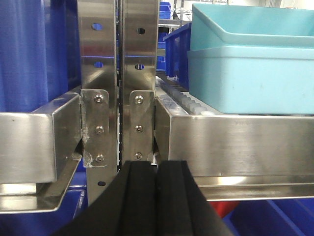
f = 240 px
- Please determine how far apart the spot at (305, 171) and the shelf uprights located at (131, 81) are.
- Just about 24.3 cm.
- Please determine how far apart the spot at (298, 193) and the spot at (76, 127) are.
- Looks like 29.7 cm.
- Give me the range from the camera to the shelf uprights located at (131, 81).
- Somewhere near 33.9 cm.
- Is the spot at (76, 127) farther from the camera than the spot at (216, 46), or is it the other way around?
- The spot at (216, 46) is more distant.
